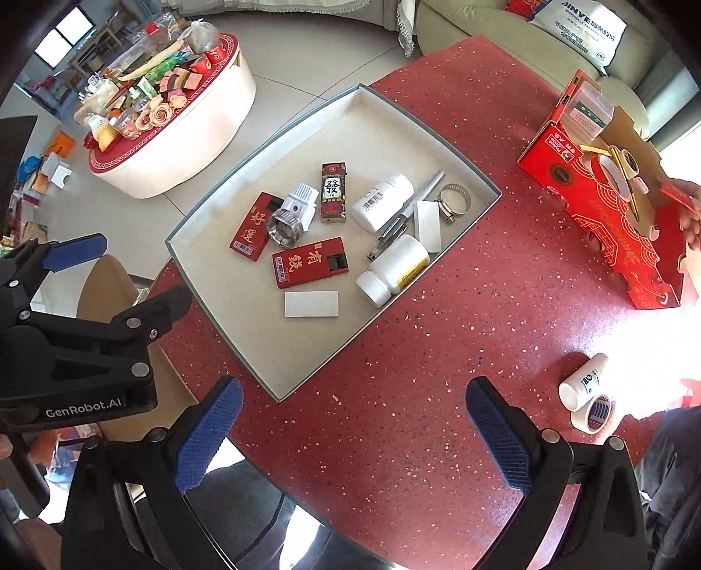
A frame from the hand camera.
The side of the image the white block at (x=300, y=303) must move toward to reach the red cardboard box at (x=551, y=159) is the right.
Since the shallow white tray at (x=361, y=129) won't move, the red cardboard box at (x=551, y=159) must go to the left in the image to meet it.
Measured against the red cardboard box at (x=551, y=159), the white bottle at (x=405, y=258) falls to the left in the image.
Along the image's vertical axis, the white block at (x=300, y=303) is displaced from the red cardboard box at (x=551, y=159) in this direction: down.
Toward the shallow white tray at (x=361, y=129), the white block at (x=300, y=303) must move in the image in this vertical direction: up.
